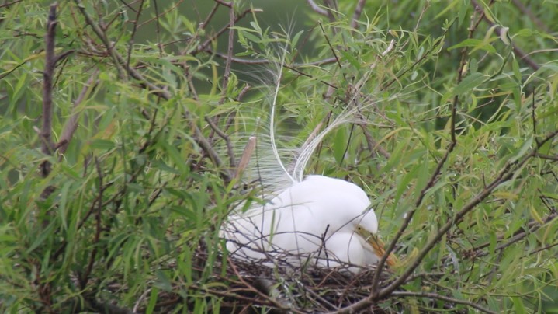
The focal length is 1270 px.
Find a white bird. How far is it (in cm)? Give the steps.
Position in the image: (305, 212)
Edge pixels: (247, 169), (395, 257)
Size in the image = sqrt((395 - 247)**2 + (257 - 169)**2) = 172 px
Actual size ~ 43.6 cm
Depth = focal length * actual size / size in the image = 1270 * 43.6 / 172 = 321.9 cm
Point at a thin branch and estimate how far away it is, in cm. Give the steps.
Position in the image: (98, 230)
Edge pixels: (84, 289), (98, 158)
Size in the image = sqrt((98 - 84)**2 + (289 - 158)**2) = 132 px
Actual size ~ 27.7 cm
Depth = focal length * actual size / size in the image = 1270 * 27.7 / 132 = 266.5 cm
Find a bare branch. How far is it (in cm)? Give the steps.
Position in the image: (228, 56)
Edge pixels: (231, 165), (233, 8)
Size in the image = sqrt((233 - 231)**2 + (165 - 8)**2) = 157 px
Actual size ~ 40.8 cm
Depth = focal length * actual size / size in the image = 1270 * 40.8 / 157 = 330.0 cm
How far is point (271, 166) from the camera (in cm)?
336.7
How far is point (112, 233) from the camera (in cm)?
266.0
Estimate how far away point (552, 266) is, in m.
3.05
